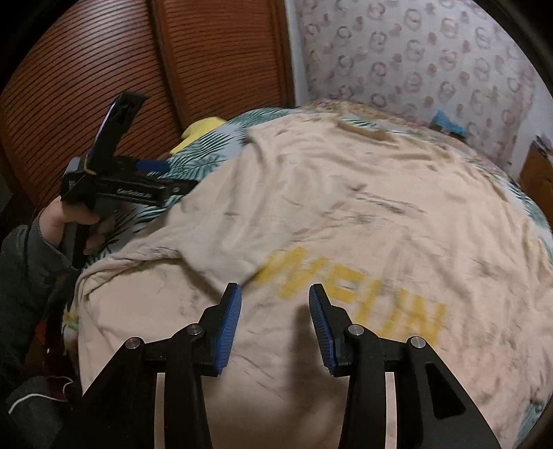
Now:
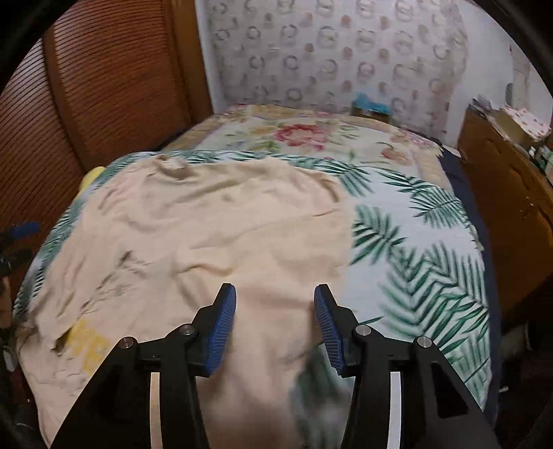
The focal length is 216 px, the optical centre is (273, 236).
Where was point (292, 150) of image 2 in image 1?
hidden
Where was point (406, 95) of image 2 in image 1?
[481, 121]
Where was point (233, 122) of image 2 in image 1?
[329, 113]
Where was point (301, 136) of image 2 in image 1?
hidden
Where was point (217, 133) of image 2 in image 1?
hidden
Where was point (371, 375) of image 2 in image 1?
on the gripper
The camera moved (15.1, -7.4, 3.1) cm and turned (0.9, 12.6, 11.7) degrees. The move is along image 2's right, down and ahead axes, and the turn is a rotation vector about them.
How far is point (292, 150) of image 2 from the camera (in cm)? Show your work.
Match in image 1: hidden, so can't triangulate
Estimated depth ≈ 81.4 cm
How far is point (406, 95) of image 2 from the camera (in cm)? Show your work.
Match in image 1: (481, 121)
Lens distortion: too large to triangulate
Estimated depth ≈ 119.9 cm
